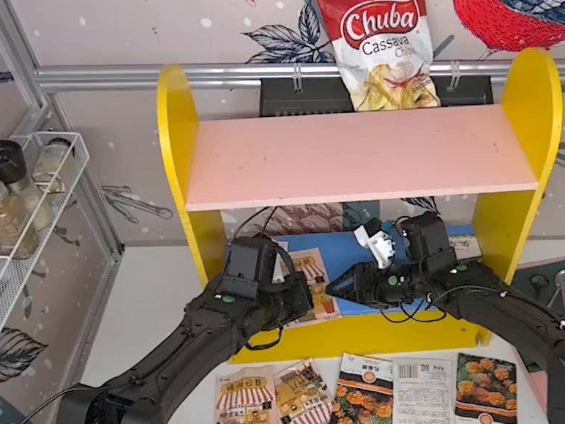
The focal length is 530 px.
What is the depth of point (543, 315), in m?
0.635
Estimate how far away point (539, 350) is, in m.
0.612
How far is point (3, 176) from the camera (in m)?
0.738
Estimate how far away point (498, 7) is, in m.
0.906
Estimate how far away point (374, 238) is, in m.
0.892
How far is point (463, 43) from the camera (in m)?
0.954
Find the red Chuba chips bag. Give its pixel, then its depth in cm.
(378, 25), 83.4 cm
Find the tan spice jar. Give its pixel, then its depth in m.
(4, 223), 0.731 m
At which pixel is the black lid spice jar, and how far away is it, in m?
(0, 161), 0.739 m
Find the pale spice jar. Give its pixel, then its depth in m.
(52, 164), 0.872 m
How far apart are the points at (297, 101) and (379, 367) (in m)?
0.508
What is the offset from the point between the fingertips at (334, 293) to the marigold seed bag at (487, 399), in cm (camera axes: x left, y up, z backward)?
-27.8, -19.5, -4.5
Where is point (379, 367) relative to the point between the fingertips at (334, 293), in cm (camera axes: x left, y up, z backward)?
-8.4, -14.3, -8.5
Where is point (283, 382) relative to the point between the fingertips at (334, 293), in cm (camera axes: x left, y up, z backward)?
9.7, -16.9, -7.0
